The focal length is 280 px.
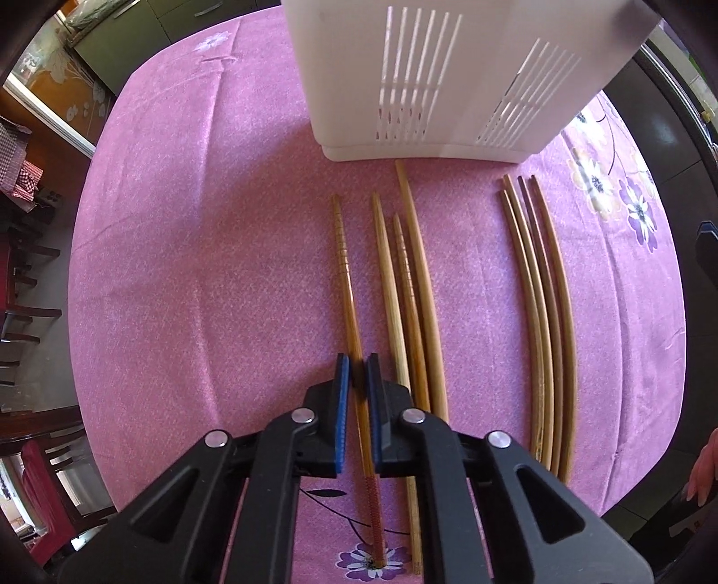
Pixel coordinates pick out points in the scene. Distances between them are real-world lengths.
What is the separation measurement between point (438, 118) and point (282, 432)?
13.8cm

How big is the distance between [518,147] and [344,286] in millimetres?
128

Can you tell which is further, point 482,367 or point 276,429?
point 482,367

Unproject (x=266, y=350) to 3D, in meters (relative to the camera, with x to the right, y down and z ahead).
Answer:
(-0.044, 0.027, 0.130)

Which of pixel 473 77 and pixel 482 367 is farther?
pixel 482 367

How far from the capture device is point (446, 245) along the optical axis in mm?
136

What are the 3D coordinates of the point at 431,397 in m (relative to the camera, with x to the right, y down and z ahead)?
(0.037, 0.050, 0.126)

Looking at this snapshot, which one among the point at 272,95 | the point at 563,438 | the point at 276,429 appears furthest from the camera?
the point at 272,95

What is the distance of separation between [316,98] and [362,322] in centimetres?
10.2

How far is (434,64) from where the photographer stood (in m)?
0.070

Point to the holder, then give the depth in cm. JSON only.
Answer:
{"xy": [430, 81], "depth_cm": 7.9}

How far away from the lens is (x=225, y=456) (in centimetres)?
6.1

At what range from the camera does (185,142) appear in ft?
0.485

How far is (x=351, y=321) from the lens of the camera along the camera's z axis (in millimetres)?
131

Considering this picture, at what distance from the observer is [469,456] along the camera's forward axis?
2.61 inches

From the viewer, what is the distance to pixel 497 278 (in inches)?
5.26

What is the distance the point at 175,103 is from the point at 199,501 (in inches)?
10.50

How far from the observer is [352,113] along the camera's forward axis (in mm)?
100
